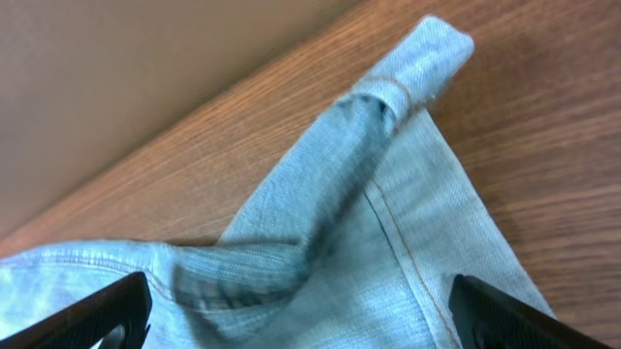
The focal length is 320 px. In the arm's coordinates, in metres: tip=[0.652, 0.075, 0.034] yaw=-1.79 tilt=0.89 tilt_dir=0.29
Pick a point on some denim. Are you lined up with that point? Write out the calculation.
Denim: pixel (361, 226)
Spot straight below the gripper: (348, 287)
Gap right in the picture ≈ 0.006 m
Gap up in the picture ≈ 0.022 m
Picture right, in the arm's axes = (cos(yaw), sin(yaw)) = (cos(-1.79), sin(-1.79)) = (-0.217, -0.976)
Picture up, in the arm's axes = (-sin(yaw), cos(yaw)) = (0.976, -0.217)
Move = gap right × picture right + gap up × picture up = 0.006 × (-0.217, -0.976) + 0.022 × (0.976, -0.217) = (0.020, -0.011) m
Target = tip + move = (0.652, 0.075) + (0.020, -0.011) = (0.672, 0.064) m
Distance to move = √(0.020² + (-0.011)²) = 0.023 m
Lined up (within 0.02 m)? 0.023 ≥ 0.02, so no
